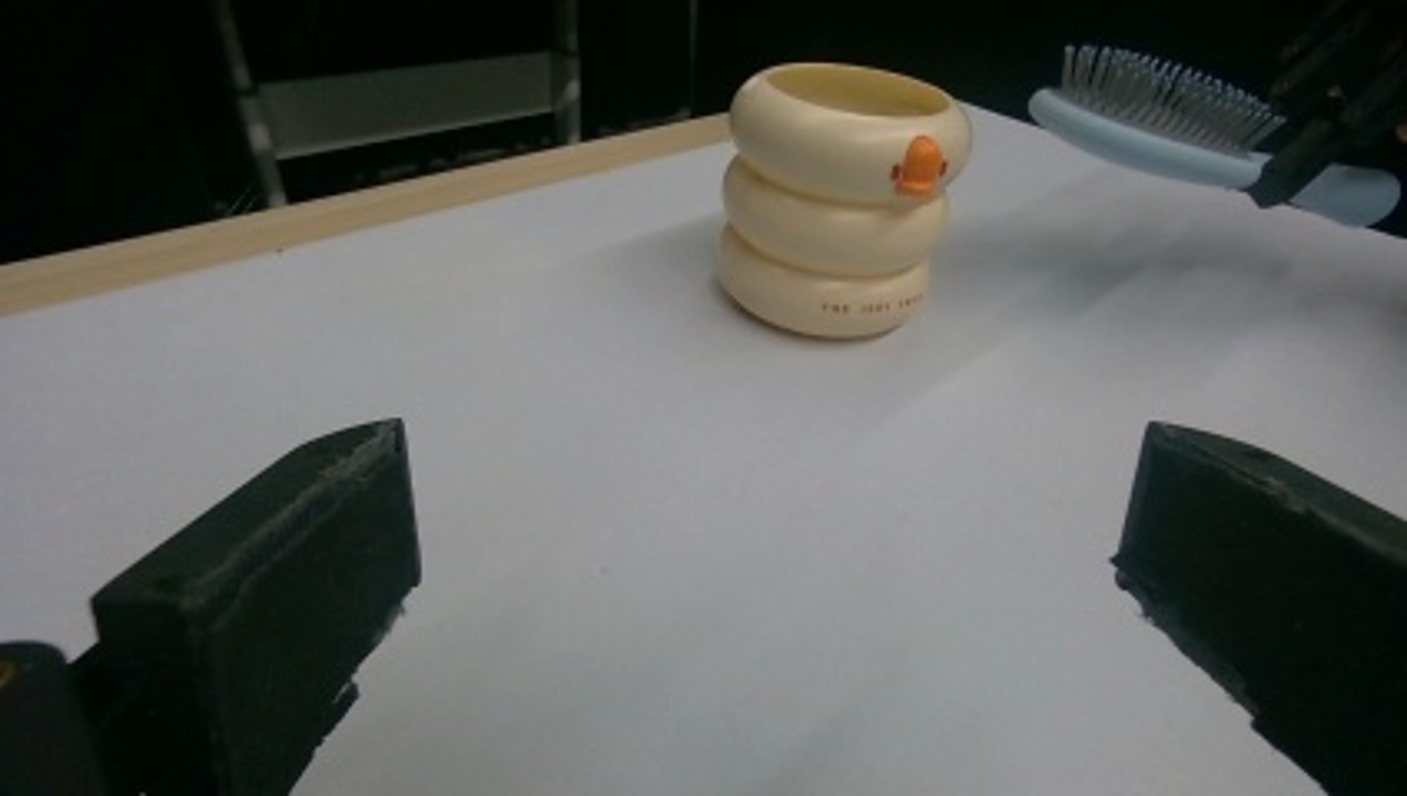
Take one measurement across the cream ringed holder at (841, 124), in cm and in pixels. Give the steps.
Real size ≈ 9.8 cm
Edges: (730, 122), (971, 144)
Size in the image = √((971 − 730)² + (144 − 122)²) = 242 px
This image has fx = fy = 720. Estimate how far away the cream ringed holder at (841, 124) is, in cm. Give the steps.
Depth = focal length × real size ÷ size in the image = 720 × 9.8 ÷ 242 = 29.2 cm
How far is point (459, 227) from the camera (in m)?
0.389
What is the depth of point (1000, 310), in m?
0.373
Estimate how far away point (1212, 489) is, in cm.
7.7
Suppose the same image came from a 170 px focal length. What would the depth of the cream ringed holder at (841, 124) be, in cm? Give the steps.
Depth = focal length × real size ÷ size in the image = 170 × 9.8 ÷ 242 = 6.9 cm
